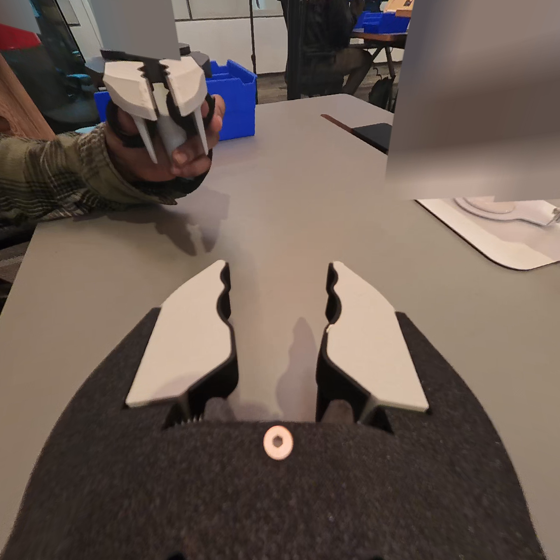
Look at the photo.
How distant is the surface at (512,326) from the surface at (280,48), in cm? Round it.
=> around 575 centimetres
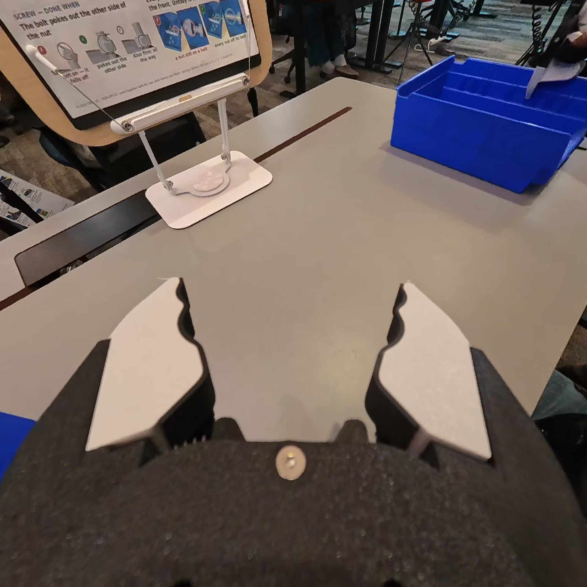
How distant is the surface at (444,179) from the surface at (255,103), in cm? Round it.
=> around 108 centimetres
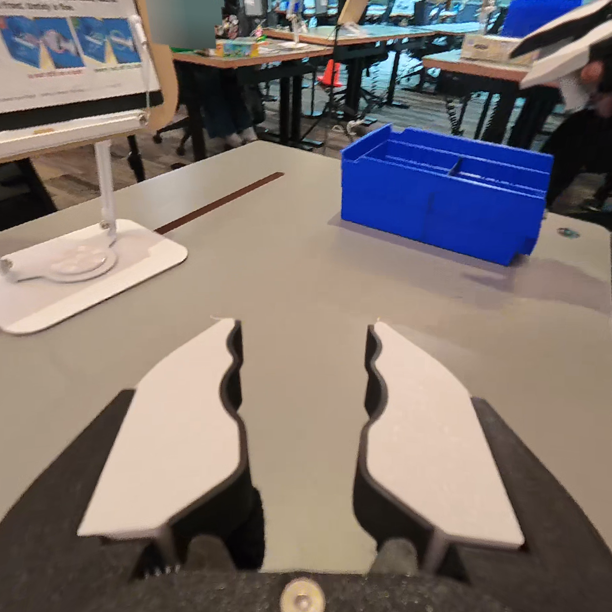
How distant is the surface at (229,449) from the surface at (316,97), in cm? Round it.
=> around 545 centimetres
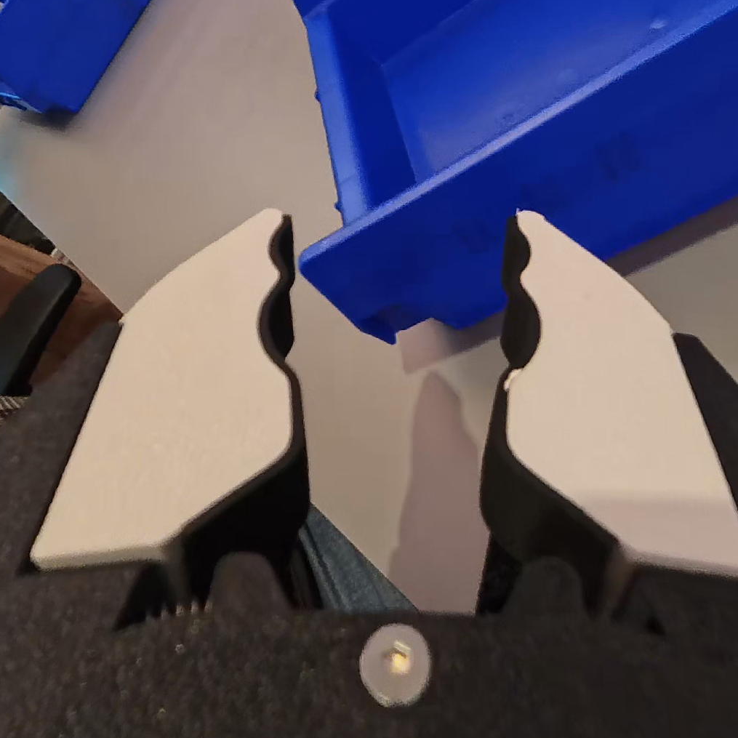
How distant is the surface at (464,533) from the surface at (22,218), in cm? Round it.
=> around 270 centimetres
